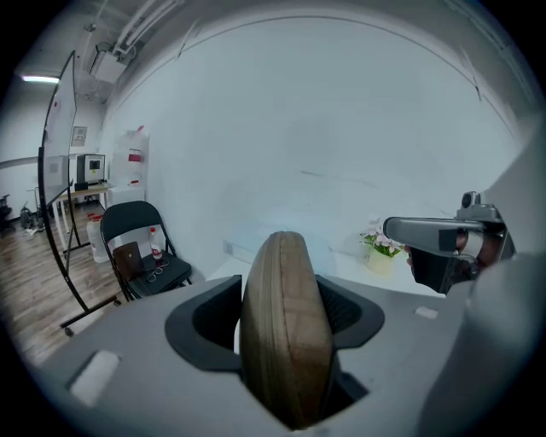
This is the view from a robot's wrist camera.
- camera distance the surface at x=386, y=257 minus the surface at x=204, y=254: -36.0 cm
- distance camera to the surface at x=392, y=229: 10.9 cm
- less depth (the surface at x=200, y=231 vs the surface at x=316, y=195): the surface at x=316, y=195
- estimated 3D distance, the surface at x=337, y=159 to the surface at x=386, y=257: 42.0 cm
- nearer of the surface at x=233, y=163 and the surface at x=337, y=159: the surface at x=337, y=159
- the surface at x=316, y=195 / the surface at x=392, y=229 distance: 41.6 cm
